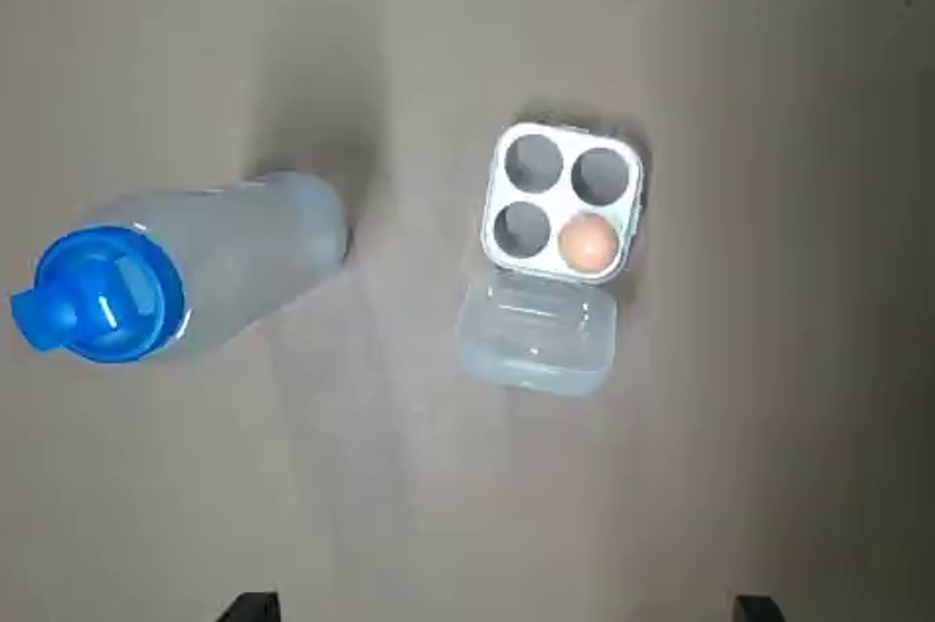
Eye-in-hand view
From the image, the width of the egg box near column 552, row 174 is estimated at 0.109 m.
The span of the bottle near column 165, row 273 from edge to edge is 0.085 m.
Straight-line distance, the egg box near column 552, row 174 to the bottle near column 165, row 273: 0.282 m.
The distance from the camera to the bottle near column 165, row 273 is 0.354 m.
